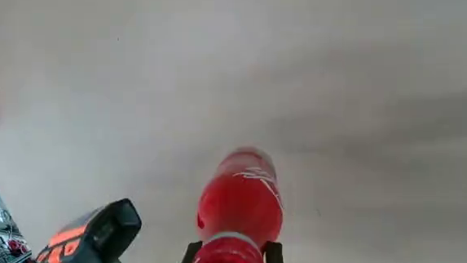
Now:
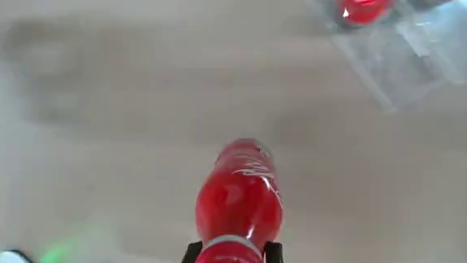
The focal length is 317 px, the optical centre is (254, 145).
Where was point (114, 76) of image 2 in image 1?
[271, 84]
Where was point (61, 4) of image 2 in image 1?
[196, 3]
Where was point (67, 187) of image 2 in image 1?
hidden
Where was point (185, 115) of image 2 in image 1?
[385, 124]
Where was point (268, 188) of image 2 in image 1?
moved
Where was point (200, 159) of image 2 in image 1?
[408, 185]
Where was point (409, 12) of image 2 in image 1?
out of view
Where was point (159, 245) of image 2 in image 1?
out of view
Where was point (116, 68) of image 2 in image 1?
[273, 73]
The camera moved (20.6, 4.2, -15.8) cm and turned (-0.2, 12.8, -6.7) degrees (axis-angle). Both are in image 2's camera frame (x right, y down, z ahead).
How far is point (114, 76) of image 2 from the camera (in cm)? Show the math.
In image 1: (271, 84)
Lens distortion: small
Without the rotation = (271, 84) rotated by (0.2, -12.8, 6.7) degrees = (207, 80)
Shift in x = 207 − 114 = 93 px
Pixels from centre = 207 − 254 = -47 px
Depth = (focal length × move right − pixels from centre × move ahead) ÷ shift = (317 × 20.6 − (-47) × (-15.8)) ÷ 93 = (6530.2 − 742.6) ÷ 93 = 5787.6 ÷ 93 = 62.2 cm
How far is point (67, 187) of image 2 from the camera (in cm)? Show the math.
In image 1: hidden, so can't triangulate
Estimated depth ≈ 75.8 cm
